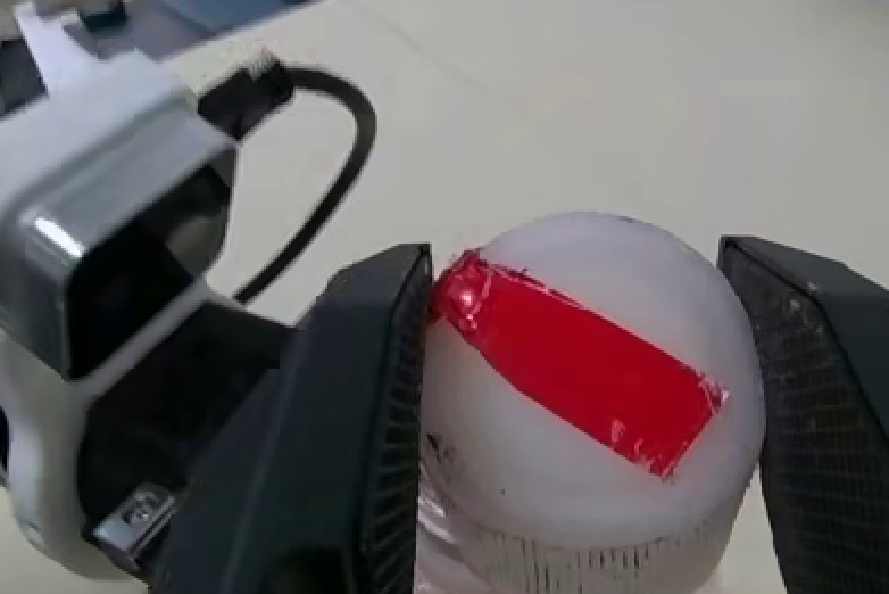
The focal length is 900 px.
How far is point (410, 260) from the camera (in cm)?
9.1
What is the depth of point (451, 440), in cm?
8.5
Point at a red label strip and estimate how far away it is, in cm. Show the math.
Pixel: (576, 363)
Opposite edges: (441, 279), (696, 436)
Apparent span = sqrt((696 - 441)**2 + (436 - 279)**2) = 299 px
Actual span ~ 2.9 cm
Distance from the camera = focal length * actual span / apparent span = 900 * 2.9 / 299 = 8.7 cm
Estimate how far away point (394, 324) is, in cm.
7.7
